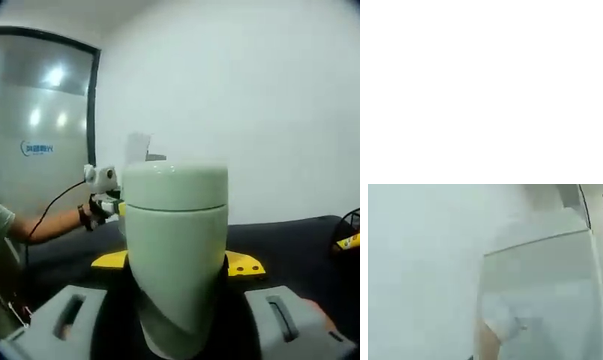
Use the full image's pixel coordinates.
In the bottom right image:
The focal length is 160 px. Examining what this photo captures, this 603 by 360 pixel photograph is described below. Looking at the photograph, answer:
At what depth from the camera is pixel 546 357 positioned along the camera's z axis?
5.8cm

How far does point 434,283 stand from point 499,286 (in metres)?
0.458

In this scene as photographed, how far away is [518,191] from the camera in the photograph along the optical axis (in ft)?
5.231

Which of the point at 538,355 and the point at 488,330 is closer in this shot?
the point at 538,355

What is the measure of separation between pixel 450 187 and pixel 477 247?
0.331 meters

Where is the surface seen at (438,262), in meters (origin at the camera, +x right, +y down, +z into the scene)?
(-0.167, -0.040, 0.545)

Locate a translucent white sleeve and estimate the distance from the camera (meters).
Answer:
(543, 352), 0.060 meters

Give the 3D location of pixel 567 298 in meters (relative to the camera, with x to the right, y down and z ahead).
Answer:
(0.038, 0.012, 0.065)

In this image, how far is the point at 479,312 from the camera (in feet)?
0.293

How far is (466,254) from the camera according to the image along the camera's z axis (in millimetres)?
689

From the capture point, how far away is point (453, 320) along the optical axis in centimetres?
54.3

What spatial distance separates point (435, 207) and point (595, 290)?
2.020 feet

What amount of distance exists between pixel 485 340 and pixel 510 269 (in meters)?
0.042

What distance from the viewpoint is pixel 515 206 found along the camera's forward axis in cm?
141.1

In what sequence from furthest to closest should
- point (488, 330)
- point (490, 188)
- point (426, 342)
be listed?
point (490, 188), point (426, 342), point (488, 330)

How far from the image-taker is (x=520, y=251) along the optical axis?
3.59 inches

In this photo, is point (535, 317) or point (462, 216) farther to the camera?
point (462, 216)

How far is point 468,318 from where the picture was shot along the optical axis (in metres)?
0.618
